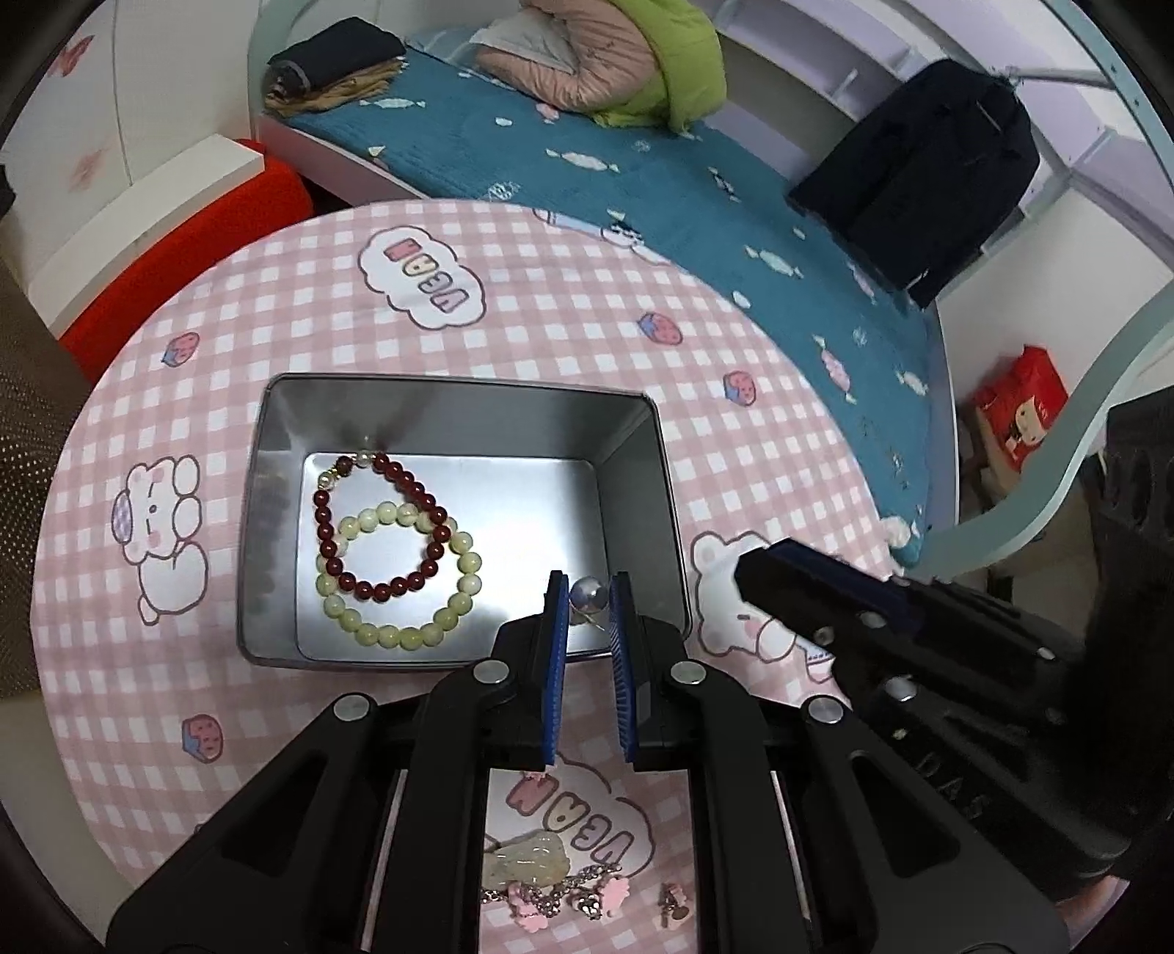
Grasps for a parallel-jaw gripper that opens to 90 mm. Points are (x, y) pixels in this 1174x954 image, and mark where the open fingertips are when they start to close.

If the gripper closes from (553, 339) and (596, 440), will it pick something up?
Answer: No

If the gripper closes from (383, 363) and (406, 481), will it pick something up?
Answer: Yes

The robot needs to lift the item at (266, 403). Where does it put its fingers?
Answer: [[358, 473], [426, 370]]

